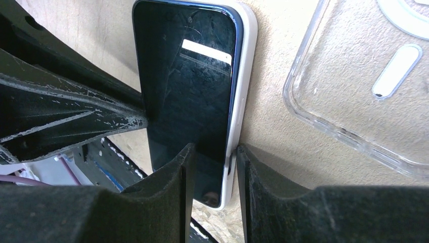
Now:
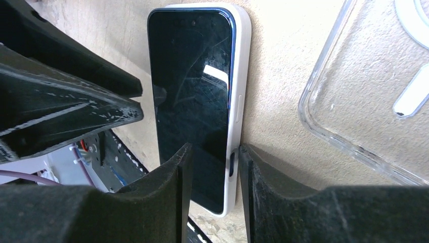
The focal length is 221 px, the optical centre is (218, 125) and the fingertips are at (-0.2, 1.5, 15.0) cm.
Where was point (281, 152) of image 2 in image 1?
[267, 137]
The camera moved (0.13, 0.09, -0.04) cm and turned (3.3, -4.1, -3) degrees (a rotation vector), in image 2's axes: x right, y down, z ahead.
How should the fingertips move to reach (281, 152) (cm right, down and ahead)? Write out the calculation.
Match in image 1: (267, 137)
Lens distortion: small
With the camera's turn undone = (267, 137) rotated by (-3.3, 4.1, 3) degrees = (283, 153)
Shift in x = 283 - 281 = 2 px, too small to triangulate
Depth ≈ 13.4 cm
Right of the camera = (x - centre x) · depth / focal length = (281 - 218) · 13.4 / 221 = 3.8 cm
Down from the camera = (y - centre y) · depth / focal length = (152 - 125) · 13.4 / 221 = 1.6 cm
Offset = (right, down, depth) - fingertips = (3.8, 1.6, 13.4) - (-0.2, 1.5, 15.0) = (4.0, 0.1, -1.6) cm
Is that point where the fingertips would close? maybe
